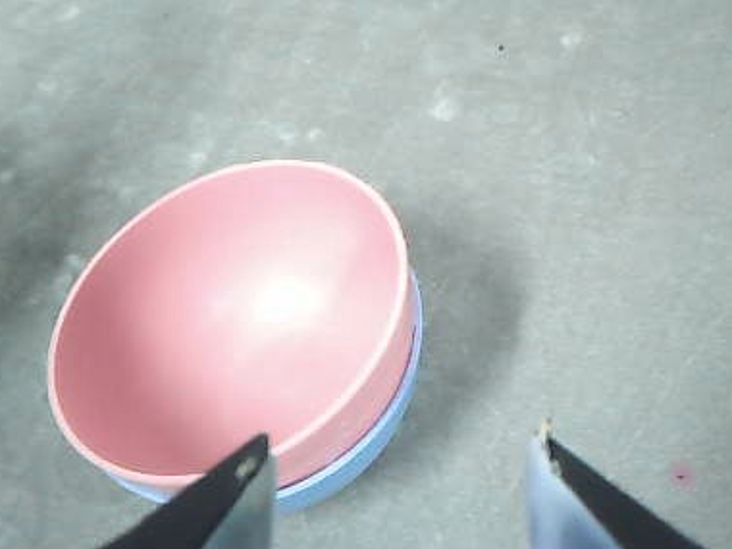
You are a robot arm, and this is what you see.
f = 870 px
From this vantage point, how far off is the red bowl located at (234, 320) (centimetres)?
41.3
The blue bowl located at (368, 445), left of the hand or right of it?
left
Identify whether the red bowl located at (234, 320) is left or right of the gripper in the image.
left
Estimate the distance between the camera and the blue bowl located at (368, 445). Report lengths in centimetres.
32.4
